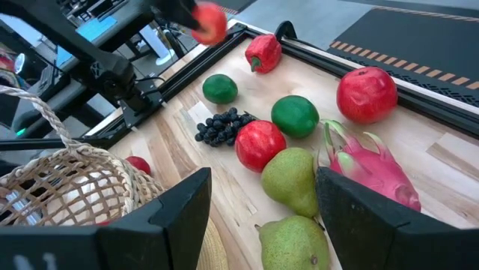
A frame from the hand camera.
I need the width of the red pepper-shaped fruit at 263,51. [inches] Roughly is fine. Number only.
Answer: 3
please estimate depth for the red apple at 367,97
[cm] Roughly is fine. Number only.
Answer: 33
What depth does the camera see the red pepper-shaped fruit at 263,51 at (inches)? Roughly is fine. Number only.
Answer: 21
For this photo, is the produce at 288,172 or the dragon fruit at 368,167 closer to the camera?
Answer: dragon fruit
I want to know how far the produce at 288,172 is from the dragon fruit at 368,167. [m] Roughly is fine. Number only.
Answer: 0.10
